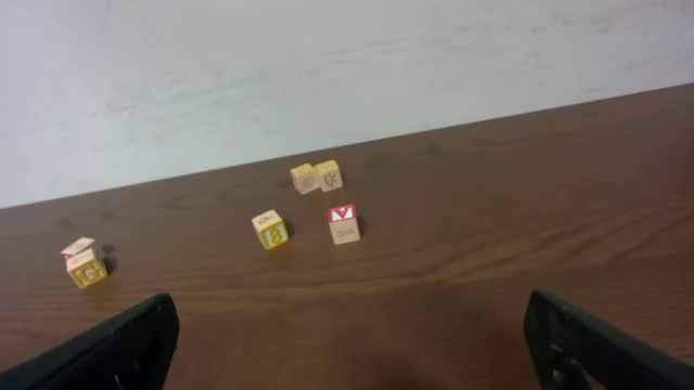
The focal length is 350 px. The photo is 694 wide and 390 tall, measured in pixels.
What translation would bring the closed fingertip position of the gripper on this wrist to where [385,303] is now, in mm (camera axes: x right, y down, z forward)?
(36, 61, 209)

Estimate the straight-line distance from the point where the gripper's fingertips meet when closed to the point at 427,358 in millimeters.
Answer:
191

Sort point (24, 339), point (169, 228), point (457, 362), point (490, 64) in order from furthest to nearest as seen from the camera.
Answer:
point (490, 64) → point (169, 228) → point (24, 339) → point (457, 362)

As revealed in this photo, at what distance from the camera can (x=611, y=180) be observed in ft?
1.253

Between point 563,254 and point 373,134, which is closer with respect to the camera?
point 563,254

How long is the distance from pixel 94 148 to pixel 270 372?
1.876 ft

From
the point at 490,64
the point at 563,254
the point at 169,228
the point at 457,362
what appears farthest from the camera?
the point at 490,64

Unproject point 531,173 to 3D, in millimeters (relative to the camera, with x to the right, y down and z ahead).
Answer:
(227, -24, 423)

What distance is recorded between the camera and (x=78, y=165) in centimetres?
64.5

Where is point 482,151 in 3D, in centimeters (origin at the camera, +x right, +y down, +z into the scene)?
(19.5, -6.0, 49.5)

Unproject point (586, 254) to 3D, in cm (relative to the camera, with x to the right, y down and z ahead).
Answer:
(21.1, 5.3, 30.4)

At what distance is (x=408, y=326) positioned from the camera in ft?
0.921

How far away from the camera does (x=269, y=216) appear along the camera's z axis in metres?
0.407

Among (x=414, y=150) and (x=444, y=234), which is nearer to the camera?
(x=444, y=234)

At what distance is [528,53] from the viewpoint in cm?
52.3

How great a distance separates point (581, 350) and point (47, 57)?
74.2 cm

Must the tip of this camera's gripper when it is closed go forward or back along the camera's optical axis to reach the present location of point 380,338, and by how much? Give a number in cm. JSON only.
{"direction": "forward", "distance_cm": 18.2}

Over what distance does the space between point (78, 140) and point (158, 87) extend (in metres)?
0.196

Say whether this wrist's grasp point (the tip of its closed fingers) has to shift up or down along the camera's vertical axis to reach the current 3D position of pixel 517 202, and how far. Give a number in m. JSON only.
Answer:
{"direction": "up", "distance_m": 0.026}

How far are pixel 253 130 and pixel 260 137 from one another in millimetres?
16

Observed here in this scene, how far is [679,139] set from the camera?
1.384 feet

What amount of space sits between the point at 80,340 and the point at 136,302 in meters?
0.361

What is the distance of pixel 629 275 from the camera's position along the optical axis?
0.910ft

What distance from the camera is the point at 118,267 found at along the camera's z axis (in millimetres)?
437

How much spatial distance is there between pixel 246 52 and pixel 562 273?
1.634 feet

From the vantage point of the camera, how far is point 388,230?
39.0 centimetres
